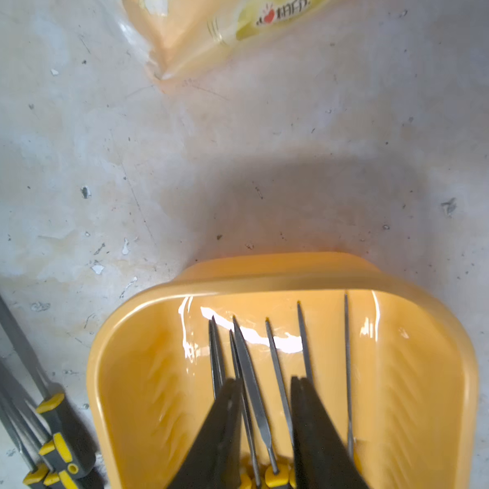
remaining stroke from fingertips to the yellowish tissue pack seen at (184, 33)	3.0 in
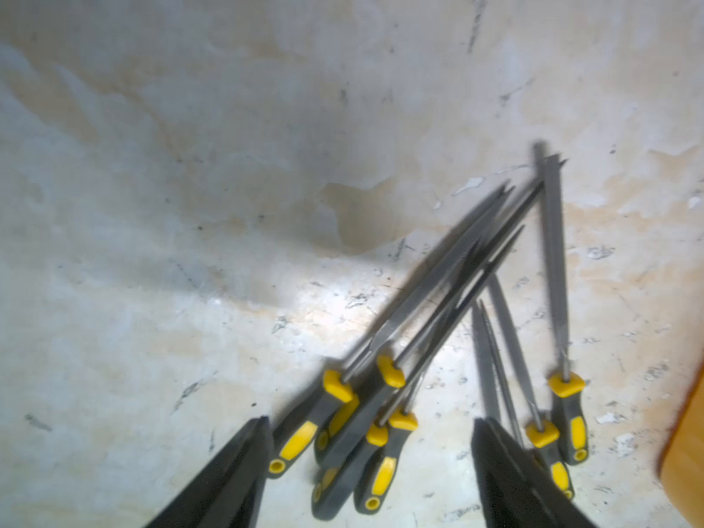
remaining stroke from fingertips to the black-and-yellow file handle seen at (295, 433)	1.2 in
